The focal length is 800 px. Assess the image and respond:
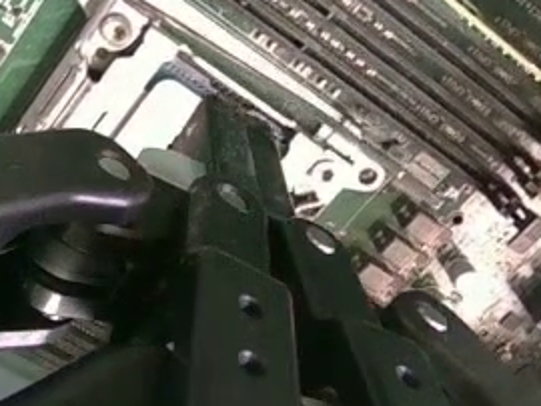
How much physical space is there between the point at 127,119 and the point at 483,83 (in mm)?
96

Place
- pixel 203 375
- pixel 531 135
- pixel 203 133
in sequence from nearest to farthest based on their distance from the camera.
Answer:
pixel 203 375, pixel 203 133, pixel 531 135

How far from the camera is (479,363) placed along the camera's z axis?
0.116 meters

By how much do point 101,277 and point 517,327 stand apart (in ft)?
0.623

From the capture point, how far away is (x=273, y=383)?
82 mm

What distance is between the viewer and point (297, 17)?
0.679ft

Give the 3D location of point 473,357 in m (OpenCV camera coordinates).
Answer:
(0.028, 0.022, 0.116)

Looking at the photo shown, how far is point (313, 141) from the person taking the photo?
222 mm

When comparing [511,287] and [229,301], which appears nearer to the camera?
[229,301]

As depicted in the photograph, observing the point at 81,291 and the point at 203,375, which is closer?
the point at 203,375

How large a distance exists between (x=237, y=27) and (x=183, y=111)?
26 millimetres

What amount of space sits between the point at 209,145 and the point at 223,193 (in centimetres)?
2.0

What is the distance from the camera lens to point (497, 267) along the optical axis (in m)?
0.255

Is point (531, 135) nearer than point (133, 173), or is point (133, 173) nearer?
point (133, 173)

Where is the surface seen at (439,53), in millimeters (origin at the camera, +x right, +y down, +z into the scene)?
(44, -40, 214)

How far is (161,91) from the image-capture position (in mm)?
204

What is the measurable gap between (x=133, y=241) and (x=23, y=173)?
0.064 ft

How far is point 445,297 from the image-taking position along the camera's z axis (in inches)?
9.98

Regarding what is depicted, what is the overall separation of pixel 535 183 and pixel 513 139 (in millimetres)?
15

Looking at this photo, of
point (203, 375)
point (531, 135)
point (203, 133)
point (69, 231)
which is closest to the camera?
point (203, 375)

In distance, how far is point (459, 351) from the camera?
0.380 feet

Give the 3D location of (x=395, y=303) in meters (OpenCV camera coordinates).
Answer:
(0.018, 0.015, 0.122)

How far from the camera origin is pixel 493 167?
0.766ft
